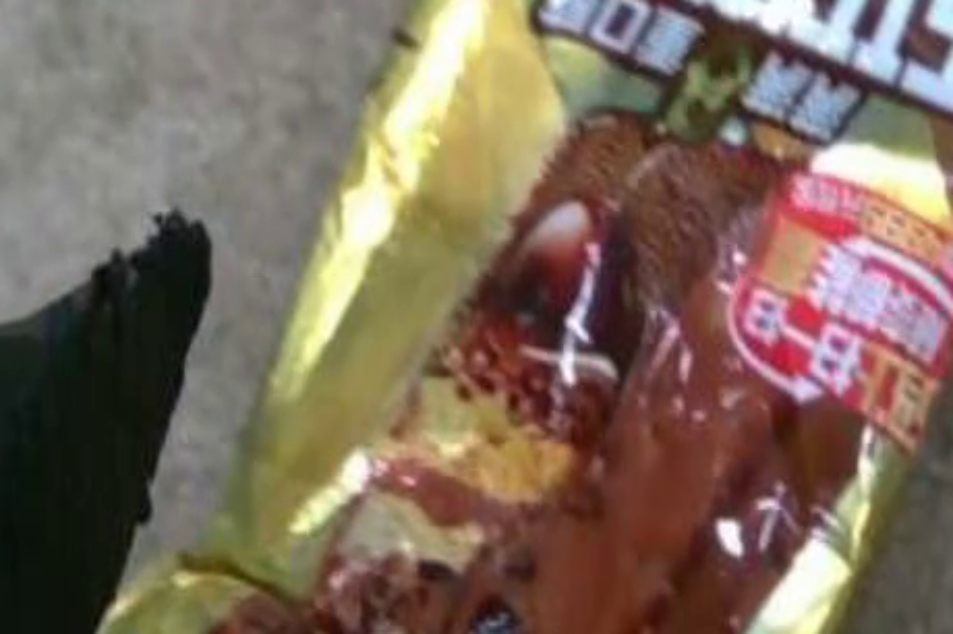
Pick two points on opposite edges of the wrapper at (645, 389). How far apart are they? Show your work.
Actual size ≈ 6.9 cm
Endpoints: (320, 237), (890, 504)
Apparent size = sqrt((890 - 320)^2 + (504 - 237)^2) = 629 px
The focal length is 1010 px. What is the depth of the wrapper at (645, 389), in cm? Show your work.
Distance = focal length * actual size / apparent size = 1010 * 6.9 / 629 = 11.1 cm
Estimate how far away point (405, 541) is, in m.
0.113
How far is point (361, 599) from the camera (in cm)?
11.3
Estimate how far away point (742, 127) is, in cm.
11.8
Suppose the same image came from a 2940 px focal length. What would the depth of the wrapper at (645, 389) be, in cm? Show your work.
Distance = focal length * actual size / apparent size = 2940 * 6.9 / 629 = 32.3 cm
